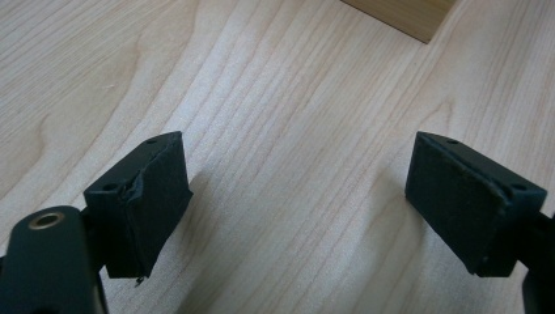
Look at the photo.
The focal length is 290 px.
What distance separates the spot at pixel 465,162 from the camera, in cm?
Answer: 6.6cm
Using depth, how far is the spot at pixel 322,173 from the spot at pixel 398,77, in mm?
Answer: 57mm
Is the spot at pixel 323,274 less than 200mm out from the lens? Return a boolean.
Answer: true
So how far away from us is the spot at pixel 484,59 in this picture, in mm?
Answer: 128mm
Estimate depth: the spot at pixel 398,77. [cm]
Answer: 12.3cm
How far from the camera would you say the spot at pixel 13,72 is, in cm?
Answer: 12.3cm
